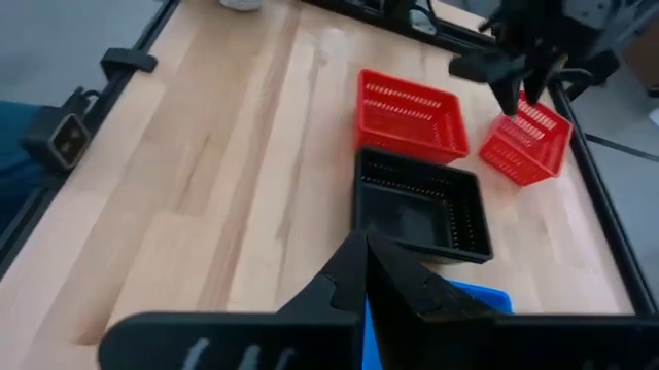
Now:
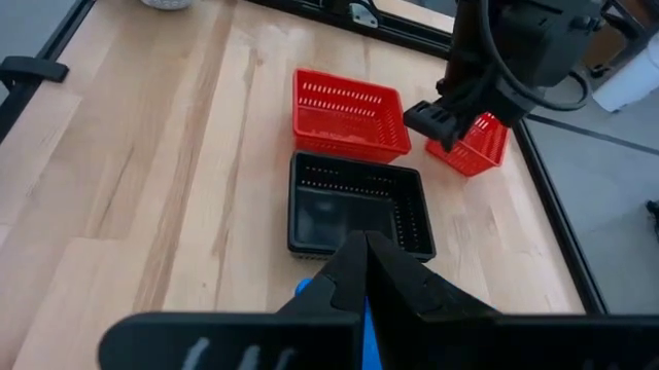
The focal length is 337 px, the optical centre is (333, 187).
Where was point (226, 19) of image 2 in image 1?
[293, 21]
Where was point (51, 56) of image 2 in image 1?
[144, 48]
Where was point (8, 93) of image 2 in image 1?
[108, 82]
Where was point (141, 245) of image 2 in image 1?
[215, 223]
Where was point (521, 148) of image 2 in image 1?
[577, 162]
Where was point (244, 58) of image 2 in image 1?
[309, 58]
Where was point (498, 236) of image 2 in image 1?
[551, 248]
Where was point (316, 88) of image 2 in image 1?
[378, 89]
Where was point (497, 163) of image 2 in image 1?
[555, 174]
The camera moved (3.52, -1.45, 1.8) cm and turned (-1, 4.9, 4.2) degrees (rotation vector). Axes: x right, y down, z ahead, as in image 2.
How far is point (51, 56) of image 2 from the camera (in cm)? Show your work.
In image 1: (144, 48)
Lens distortion: small
With the camera's turn undone = (144, 48) rotated by (1, -4.9, -4.2) degrees = (92, 49)
Shift in x = 92 - 51 = 41 px
Pixels from centre = 92 - 333 = -241 px
Depth = (focal length * move right - pixels from centre * move ahead) / shift = (337 * 3.52 - (-241) * 1.8) / 41 = (1186.24 - (-433.8)) / 41 = 1620.04 / 41 = 39.5 cm
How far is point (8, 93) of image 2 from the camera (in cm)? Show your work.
In image 1: (108, 82)
Lens distortion: small
With the camera's turn undone = (108, 82) rotated by (1, -4.9, -4.2) degrees = (54, 87)
Shift in x = 54 - 8 = 46 px
Pixels from centre = 54 - 333 = -279 px
Depth = (focal length * move right - pixels from centre * move ahead) / shift = (337 * 3.52 - (-279) * 1.8) / 46 = (1186.24 - (-502.2)) / 46 = 1688.44 / 46 = 36.7 cm
